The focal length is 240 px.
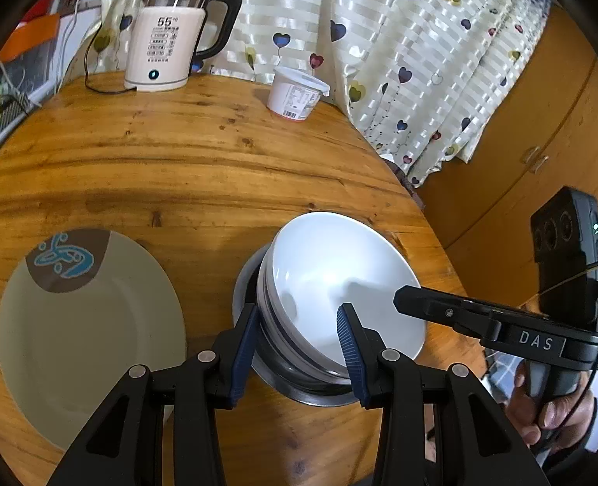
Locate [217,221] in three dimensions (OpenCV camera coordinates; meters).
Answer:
(-0.077, -0.021, 0.216)

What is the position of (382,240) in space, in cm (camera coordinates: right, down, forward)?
(6.4, -0.2, 17.4)

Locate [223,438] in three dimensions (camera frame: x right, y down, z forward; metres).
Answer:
(-0.050, 0.128, 0.111)

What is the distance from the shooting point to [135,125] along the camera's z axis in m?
0.25

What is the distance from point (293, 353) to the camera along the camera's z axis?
11.7 cm

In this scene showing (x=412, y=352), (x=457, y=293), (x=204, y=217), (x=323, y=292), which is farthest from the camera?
(x=457, y=293)

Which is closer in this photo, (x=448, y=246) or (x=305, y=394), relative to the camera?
(x=305, y=394)

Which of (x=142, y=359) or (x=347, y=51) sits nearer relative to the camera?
(x=142, y=359)

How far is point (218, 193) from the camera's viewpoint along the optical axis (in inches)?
9.33

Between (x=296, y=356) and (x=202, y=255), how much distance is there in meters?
0.12

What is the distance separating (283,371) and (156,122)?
1.150 ft

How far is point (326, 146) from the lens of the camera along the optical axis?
1.354 ft

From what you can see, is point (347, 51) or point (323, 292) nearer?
point (323, 292)

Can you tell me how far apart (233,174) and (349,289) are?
184 millimetres

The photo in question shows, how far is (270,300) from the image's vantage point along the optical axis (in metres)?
0.12

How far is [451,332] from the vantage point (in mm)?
258

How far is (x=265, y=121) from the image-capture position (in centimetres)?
38.5

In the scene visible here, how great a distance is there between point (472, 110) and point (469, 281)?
71.9cm

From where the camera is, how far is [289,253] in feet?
0.50

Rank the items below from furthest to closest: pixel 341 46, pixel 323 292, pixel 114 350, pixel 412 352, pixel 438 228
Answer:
1. pixel 438 228
2. pixel 341 46
3. pixel 323 292
4. pixel 412 352
5. pixel 114 350

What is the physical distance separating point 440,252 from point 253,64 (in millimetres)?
626

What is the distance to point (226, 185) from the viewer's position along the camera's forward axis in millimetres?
248

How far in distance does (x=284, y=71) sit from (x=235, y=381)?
47.6 cm
